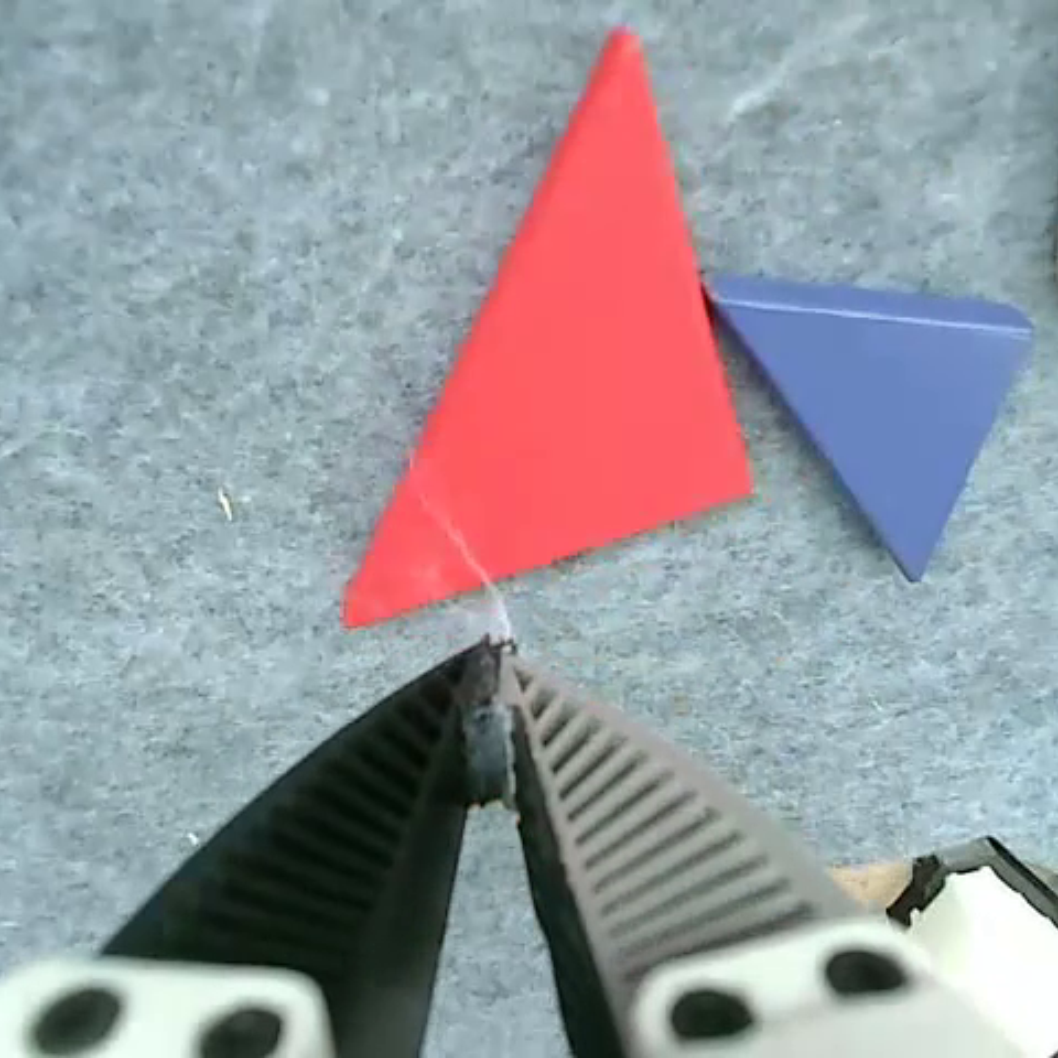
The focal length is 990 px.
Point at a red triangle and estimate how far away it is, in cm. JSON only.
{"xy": [574, 397], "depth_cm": 14.0}
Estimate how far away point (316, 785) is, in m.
0.101
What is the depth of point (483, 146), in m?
0.127
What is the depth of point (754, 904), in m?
0.085
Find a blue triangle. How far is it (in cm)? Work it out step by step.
Position in the image: (882, 397)
Edge pixels: (805, 436), (986, 303)
Size in pixels = sqrt((986 - 805)**2 + (436 - 303)**2) = 225 px
True size ~ 3.1 cm
Distance = focal length * true size / size in pixels = 990 * 3.1 / 225 = 13.6 cm
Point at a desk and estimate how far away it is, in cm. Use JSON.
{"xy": [69, 331], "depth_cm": 13.6}
